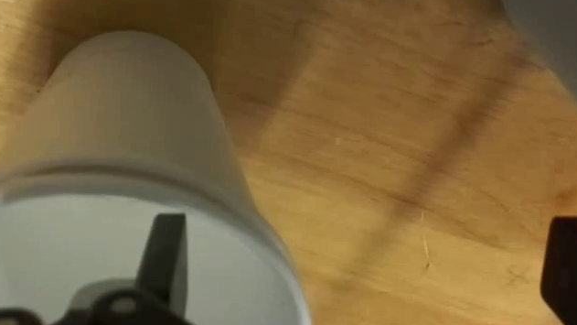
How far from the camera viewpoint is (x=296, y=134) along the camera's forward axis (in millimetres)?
256

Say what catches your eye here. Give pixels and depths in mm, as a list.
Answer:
- white cup [110,116]: 145 mm

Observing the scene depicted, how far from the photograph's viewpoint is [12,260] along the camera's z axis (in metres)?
0.18

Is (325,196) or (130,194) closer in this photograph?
(130,194)

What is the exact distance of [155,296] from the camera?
0.405 feet

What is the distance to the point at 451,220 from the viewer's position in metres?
0.29

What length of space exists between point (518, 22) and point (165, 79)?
116 millimetres

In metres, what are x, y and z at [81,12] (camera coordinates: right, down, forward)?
(-0.069, -0.050, 0.217)

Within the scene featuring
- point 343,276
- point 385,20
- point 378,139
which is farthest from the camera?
point 343,276

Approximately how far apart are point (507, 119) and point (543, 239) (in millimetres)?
68

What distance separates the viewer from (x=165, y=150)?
134mm

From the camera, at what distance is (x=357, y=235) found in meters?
0.29

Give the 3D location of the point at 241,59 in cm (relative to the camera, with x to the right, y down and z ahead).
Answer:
(-1.7, -3.7, 23.6)

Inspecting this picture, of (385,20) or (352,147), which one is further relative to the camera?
(352,147)

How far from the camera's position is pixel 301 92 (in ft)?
0.81

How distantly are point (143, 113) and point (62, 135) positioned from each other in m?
0.02

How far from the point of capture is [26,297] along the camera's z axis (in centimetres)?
18.6
